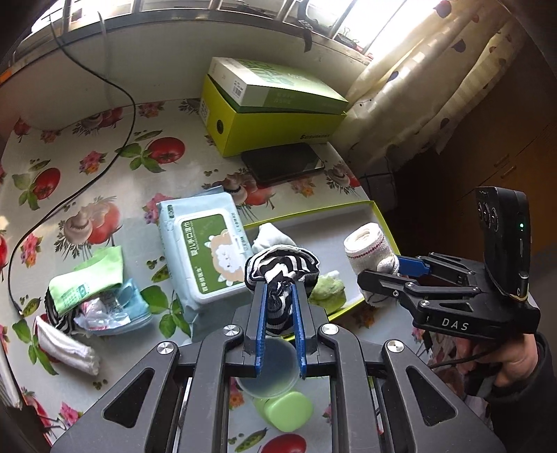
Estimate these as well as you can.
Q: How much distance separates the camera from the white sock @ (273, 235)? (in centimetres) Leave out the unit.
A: 26.5
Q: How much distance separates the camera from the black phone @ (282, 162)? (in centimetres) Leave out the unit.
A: 38.1
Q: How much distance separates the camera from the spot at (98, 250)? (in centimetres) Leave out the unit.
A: 20.9
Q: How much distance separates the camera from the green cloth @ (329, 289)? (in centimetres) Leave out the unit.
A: 26.8
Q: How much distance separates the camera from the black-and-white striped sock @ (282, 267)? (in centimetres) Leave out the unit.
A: 13.6
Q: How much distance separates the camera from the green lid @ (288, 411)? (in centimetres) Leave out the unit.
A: 16.6
